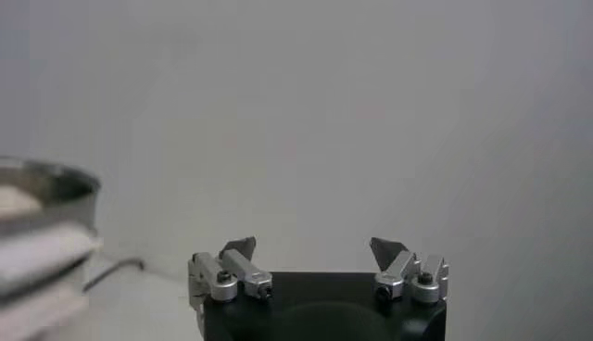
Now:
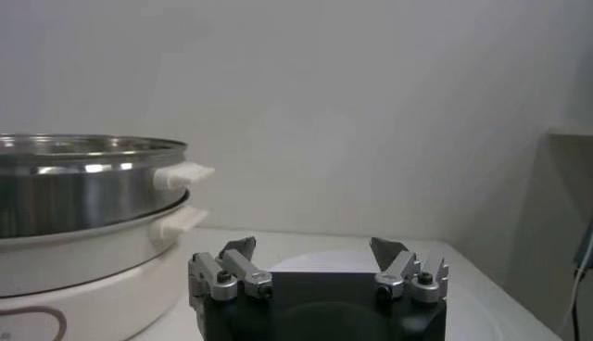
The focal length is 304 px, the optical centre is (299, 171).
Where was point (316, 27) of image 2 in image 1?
[330, 49]
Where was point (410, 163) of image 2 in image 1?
[439, 245]
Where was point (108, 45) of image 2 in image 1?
[98, 55]
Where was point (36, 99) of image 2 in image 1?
[25, 106]
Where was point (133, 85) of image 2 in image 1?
[117, 101]
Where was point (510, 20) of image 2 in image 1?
out of view
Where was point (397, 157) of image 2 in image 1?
[421, 234]
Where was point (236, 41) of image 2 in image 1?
[231, 60]
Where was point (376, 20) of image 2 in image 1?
[412, 46]
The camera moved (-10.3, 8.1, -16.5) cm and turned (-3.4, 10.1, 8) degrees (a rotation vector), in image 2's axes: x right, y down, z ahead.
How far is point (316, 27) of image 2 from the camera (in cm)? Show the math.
Same point in image 1: (330, 49)
Lens distortion: small
Without the rotation = (330, 49) rotated by (3.4, -10.1, -8) degrees = (257, 28)
Parallax in x = 257 - 316 = -59 px
Pixels from centre = 257 - 299 = -42 px
Depth = (focal length × move right - pixels from centre × move ahead) / parallax = (304 × (-10.3) - (-42) × (-16.5)) / (-59) = (-3131.2 - 693) / (-59) = -3824.2 / (-59) = 64.8 cm
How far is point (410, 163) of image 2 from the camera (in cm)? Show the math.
Same point in image 1: (439, 245)
Lens distortion: small
Without the rotation = (439, 245) rotated by (3.4, -10.1, -8) degrees = (384, 207)
Parallax in y = 207 - 163 = 44 px
Pixels from centre = 207 - 171 = 36 px
Depth = (focal length × move down - pixels from centre × move ahead) / parallax = (304 × 8.1 - 36 × (-16.5)) / 44 = (2462.4 - (-594)) / 44 = 3056.4 / 44 = 69.5 cm
